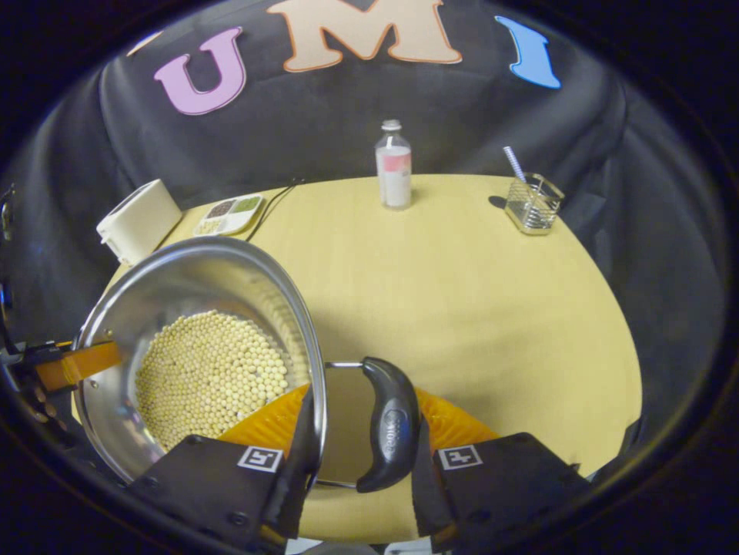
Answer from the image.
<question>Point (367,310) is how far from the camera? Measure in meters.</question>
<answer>0.313</answer>
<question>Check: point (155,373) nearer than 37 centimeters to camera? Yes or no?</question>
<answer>yes</answer>
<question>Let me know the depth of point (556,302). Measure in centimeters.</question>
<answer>29.7</answer>
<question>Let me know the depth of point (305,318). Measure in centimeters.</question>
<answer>11.5</answer>
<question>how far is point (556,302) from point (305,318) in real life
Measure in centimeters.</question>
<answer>36.8</answer>
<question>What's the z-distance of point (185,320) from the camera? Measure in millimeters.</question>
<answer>188</answer>
